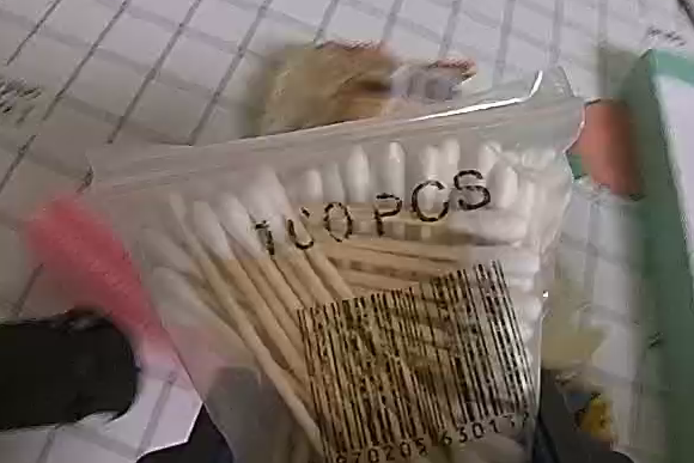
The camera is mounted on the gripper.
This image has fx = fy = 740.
To push the shallow mint-edged box at (663, 218) off the nearer of the photo's left and right edges, which side of it do I poke, left or right?
a. right
b. left
Answer:
b
Is a right pan the correct fix for the shallow mint-edged box at (663, 218) being off-centre?
a. no
b. yes
Answer:
b
